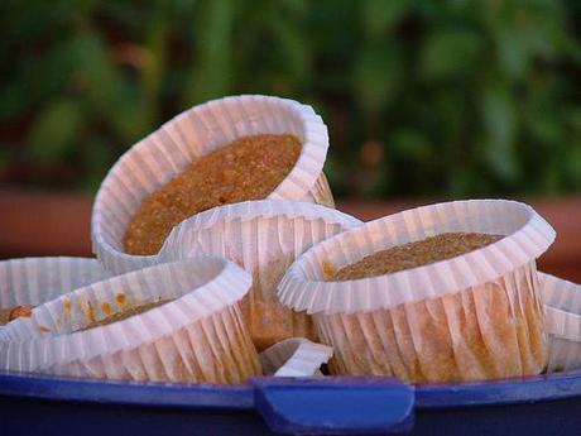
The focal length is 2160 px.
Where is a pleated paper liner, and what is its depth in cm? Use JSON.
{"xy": [432, 296], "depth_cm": 50.8}
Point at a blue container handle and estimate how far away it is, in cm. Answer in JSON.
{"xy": [334, 405], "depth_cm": 47.6}
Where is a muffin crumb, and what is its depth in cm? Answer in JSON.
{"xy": [212, 186], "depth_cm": 61.0}
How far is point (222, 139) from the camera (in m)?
0.633
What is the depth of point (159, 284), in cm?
54.0
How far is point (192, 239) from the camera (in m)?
0.550
